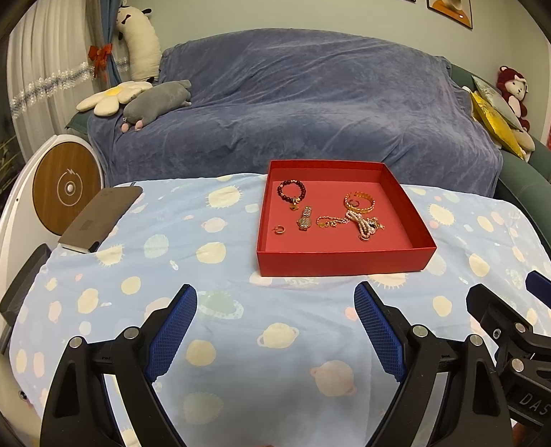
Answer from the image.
Out of the planet-print tablecloth at 240,331 and the blue-draped sofa at 293,106, the one further from the camera is the blue-draped sofa.
Measured point to point, the blue-draped sofa at 293,106 and the red tray at 343,263 are 896 mm apart.
Comparing the red tray at 343,263 with point 172,330, the object at greater depth is the red tray at 343,263.
From the planet-print tablecloth at 240,331 to point 357,254 it is 162 mm.
